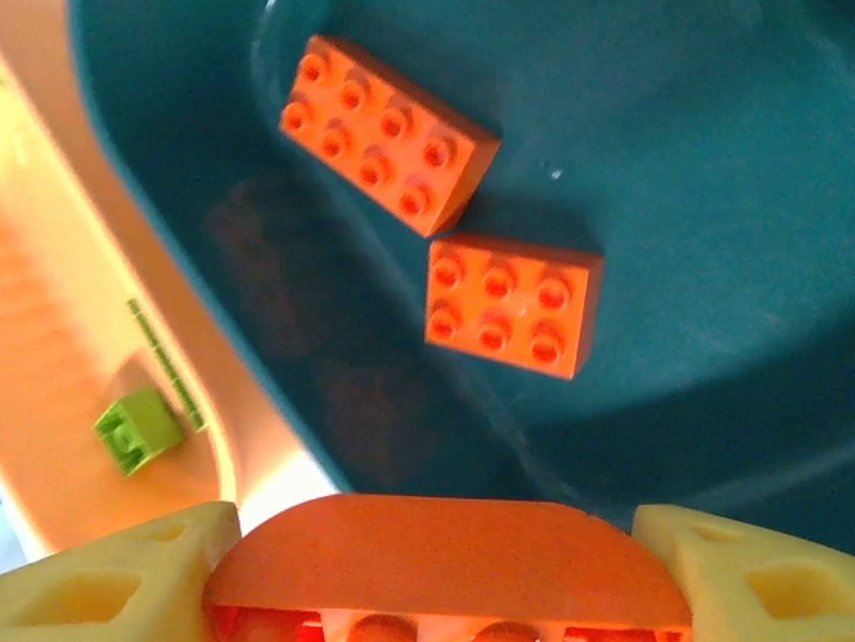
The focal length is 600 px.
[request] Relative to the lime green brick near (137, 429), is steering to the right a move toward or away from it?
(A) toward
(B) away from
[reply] B
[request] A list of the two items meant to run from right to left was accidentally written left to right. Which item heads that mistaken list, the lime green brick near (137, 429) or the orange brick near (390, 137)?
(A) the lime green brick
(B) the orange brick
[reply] A
